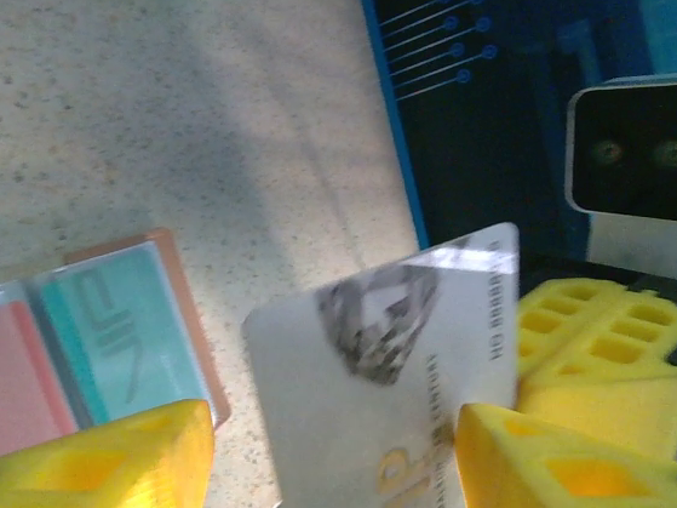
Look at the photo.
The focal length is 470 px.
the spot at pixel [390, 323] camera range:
7.8 cm
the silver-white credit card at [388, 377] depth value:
8.0 cm
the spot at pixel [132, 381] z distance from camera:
19.4 cm
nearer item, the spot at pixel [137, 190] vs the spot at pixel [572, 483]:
The spot at pixel [572, 483]
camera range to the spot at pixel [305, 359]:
7.1 cm
